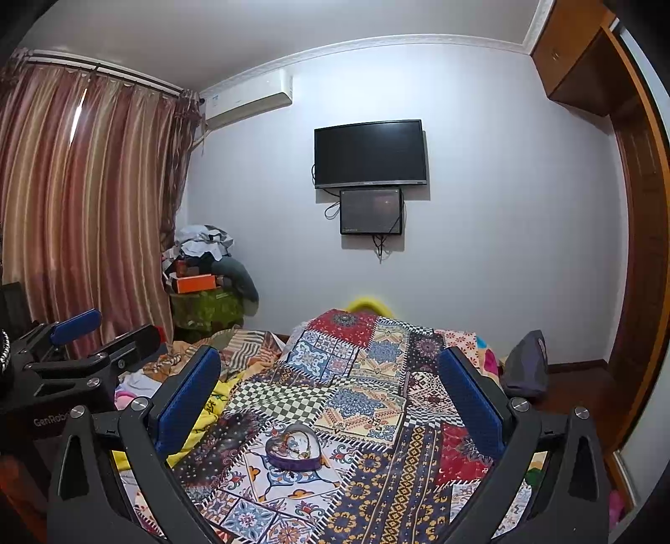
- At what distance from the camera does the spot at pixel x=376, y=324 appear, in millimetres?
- Approximately 1021 mm.
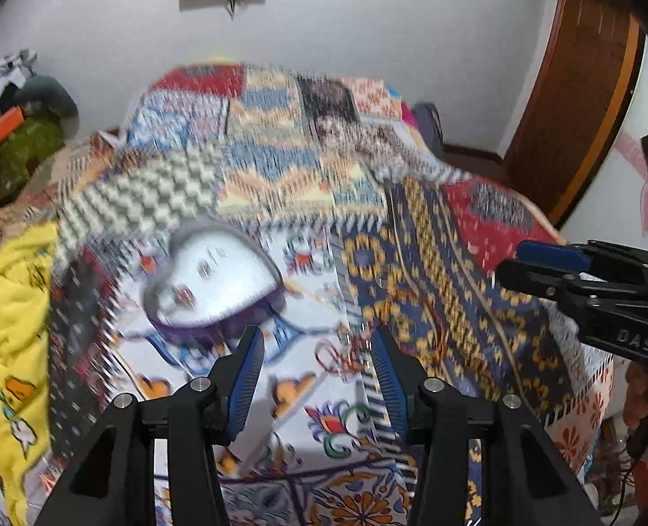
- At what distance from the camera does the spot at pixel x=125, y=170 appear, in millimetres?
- Approximately 371 mm.
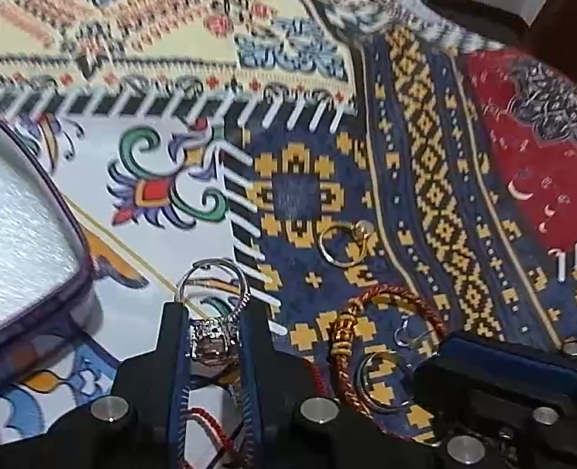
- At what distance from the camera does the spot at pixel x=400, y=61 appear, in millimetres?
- Approximately 239 mm.
